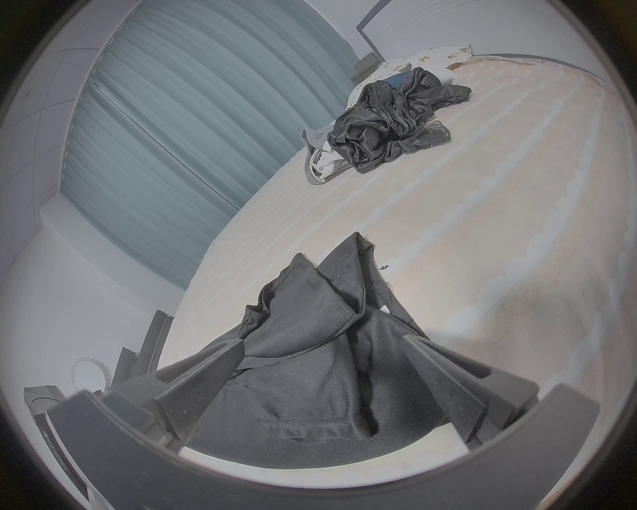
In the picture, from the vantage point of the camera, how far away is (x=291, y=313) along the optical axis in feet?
0.630

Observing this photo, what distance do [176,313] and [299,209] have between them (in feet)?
3.504

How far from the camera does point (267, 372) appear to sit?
0.161 metres

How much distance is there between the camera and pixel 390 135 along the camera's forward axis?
243 mm

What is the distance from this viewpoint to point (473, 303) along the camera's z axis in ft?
0.300

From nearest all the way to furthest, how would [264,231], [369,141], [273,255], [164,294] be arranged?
[369,141]
[273,255]
[264,231]
[164,294]

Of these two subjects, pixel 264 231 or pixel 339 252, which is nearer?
pixel 339 252

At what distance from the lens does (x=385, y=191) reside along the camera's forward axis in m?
0.221

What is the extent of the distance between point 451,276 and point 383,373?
88mm

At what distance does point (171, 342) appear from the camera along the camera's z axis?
0.618m

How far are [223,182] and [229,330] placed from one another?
1.490 metres

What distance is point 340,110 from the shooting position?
113.9 cm

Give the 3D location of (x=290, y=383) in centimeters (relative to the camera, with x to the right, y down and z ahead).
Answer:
(-2.6, 11.9, 13.7)

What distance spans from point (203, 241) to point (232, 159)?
0.949 metres

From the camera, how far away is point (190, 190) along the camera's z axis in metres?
1.312

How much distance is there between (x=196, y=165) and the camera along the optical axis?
1.198 m

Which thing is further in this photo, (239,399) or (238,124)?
(238,124)

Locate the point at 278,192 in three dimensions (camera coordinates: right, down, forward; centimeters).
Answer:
(-15.7, -24.6, 64.1)

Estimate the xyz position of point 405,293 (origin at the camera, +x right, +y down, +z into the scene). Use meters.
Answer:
(0.073, 0.031, 0.132)

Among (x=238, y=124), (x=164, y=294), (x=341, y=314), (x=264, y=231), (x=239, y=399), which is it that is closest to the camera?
(x=341, y=314)

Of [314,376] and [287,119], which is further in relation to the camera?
[287,119]

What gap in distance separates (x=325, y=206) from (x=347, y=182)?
64mm

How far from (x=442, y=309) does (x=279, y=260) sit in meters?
0.262
